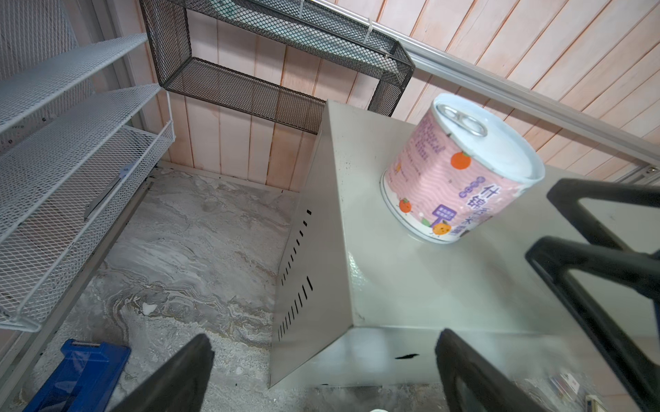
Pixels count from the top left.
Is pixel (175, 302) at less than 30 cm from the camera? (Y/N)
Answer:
N
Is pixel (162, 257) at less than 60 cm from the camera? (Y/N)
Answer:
Y
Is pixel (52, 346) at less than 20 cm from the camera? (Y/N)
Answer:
N
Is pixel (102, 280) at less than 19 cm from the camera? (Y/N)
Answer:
N
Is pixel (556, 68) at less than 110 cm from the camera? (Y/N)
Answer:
Y
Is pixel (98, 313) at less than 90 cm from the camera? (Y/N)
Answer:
Y
